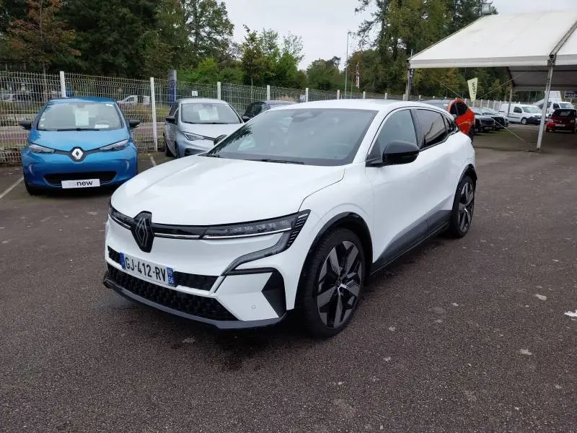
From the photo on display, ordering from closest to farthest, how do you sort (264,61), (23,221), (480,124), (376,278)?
1. (376,278)
2. (23,221)
3. (480,124)
4. (264,61)

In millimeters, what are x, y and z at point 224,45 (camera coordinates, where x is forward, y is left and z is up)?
(61781, 8698, 23342)

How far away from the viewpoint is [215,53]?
6156 cm

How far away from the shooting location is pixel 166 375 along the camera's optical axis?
105 inches

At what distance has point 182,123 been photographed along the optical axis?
992 cm

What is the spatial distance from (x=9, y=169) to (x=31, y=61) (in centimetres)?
1799

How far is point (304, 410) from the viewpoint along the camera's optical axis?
2.38 metres

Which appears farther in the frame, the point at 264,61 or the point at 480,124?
the point at 264,61

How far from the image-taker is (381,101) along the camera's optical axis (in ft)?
14.1

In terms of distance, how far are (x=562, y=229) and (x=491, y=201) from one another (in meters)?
1.77

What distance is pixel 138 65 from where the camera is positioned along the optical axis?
40156 mm

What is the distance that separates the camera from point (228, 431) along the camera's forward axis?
222 cm

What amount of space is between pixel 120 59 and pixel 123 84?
2933 cm

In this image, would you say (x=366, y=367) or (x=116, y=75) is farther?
(x=116, y=75)

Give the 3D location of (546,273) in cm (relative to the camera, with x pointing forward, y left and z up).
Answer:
(426, -242, -54)

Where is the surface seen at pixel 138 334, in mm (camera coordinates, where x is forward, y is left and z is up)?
(3123, 1031, -812)

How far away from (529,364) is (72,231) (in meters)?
5.01

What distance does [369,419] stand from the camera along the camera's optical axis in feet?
7.56

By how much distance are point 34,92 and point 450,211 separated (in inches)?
379

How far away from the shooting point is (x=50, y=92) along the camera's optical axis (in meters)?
10.7

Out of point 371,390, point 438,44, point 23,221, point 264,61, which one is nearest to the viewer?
point 371,390

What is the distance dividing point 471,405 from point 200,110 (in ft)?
30.7
